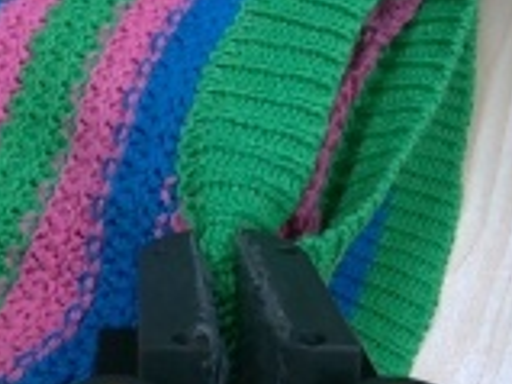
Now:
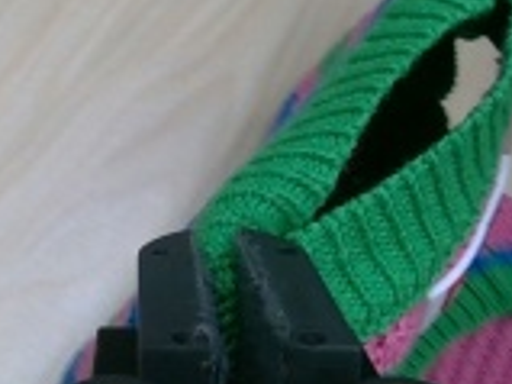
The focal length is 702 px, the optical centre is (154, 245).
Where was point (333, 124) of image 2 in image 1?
moved
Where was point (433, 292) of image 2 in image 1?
moved
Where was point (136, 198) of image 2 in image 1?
out of view
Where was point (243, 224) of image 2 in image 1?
on the gripper
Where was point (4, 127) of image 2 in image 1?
out of view
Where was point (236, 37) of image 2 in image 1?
out of view
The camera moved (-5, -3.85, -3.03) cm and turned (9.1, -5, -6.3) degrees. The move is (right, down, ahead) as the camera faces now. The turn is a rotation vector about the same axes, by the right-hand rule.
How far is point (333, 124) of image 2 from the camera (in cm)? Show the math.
In image 1: it moved, so can't triangulate
Estimated depth ≈ 10.7 cm
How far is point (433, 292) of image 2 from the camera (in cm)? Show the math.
In image 1: it moved, so can't triangulate
Estimated depth ≈ 11.1 cm
